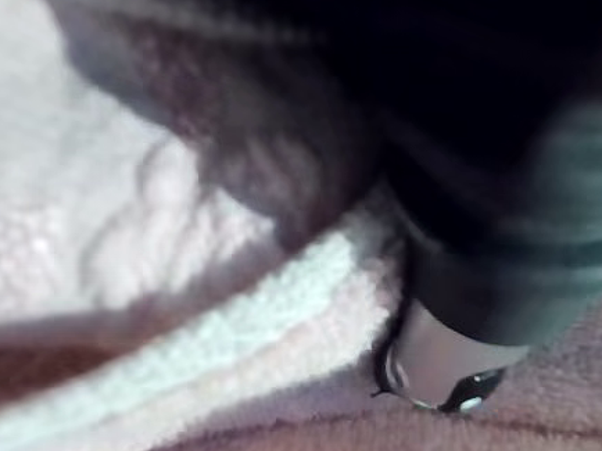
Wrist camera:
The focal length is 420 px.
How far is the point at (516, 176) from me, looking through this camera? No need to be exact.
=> 61 millimetres.
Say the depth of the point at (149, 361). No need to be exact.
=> 93 millimetres.
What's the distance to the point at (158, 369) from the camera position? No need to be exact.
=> 93 millimetres.
